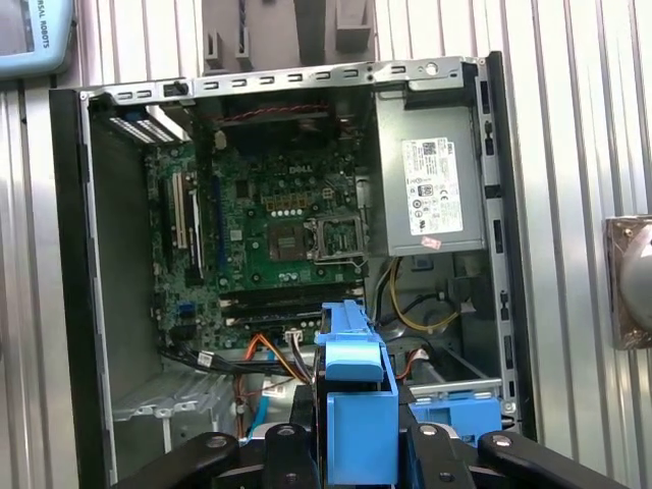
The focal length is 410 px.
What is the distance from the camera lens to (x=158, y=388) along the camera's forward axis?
398 mm

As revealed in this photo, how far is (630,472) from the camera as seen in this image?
0.484 metres

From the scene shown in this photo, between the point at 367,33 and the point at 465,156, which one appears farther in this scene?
the point at 367,33

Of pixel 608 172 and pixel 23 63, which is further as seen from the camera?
pixel 608 172

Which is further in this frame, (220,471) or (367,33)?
(367,33)

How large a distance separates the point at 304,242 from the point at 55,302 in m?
0.313

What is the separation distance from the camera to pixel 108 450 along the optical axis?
0.314 meters

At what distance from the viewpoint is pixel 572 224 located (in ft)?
1.610

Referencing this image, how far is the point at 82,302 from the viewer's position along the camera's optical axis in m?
0.312

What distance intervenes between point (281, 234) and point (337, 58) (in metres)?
0.224

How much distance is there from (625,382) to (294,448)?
21.50 inches

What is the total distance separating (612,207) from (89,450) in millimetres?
603

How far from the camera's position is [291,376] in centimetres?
41.8

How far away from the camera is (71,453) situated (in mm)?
483

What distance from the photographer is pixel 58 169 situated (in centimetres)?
31.3

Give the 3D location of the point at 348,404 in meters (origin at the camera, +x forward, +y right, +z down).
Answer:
(0.121, 0.008, 0.047)

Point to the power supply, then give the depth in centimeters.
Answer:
[428,195], 32.9 centimeters

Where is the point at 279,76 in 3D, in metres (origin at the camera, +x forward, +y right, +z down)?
(0.316, -0.034, -0.135)
